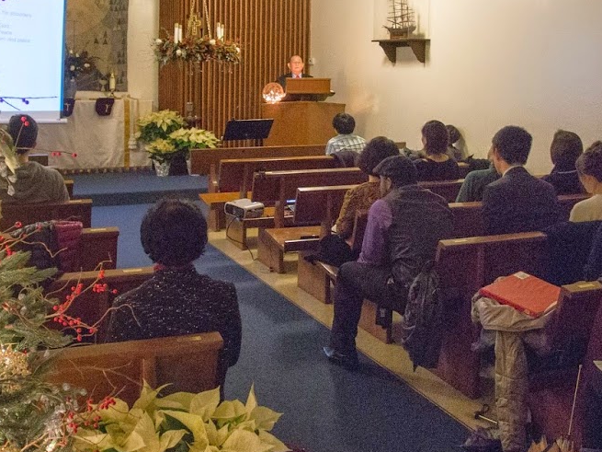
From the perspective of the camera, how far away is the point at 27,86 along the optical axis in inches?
237

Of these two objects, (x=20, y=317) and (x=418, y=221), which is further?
(x=418, y=221)

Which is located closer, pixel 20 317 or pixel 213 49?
pixel 20 317

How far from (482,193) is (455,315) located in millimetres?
1253

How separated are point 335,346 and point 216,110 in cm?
671

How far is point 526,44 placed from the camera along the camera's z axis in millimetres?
6352

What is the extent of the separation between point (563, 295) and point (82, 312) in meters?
1.62

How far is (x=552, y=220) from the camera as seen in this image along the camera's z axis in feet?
12.7

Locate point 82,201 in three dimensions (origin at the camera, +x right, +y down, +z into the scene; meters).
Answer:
(-1.13, -0.13, 3.92)

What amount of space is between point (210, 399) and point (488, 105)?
5817mm

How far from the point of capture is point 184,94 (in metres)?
9.83

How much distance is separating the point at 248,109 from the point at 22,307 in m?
9.11

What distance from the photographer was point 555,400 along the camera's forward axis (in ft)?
9.50

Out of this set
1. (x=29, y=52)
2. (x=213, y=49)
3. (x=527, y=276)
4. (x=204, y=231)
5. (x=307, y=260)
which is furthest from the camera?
(x=213, y=49)

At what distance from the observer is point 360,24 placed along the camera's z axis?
8.88 meters

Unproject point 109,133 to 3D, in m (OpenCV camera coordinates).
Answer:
(-2.47, -1.20, 9.72)

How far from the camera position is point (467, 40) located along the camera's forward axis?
23.1 feet

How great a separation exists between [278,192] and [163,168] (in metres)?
3.90

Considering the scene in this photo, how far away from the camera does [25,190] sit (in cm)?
355

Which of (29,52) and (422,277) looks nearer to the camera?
(422,277)

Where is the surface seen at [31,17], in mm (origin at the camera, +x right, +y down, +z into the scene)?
(-2210, -1712, 6071)

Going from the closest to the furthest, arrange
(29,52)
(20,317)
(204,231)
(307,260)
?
(20,317) < (204,231) < (307,260) < (29,52)

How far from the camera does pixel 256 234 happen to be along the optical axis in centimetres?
647
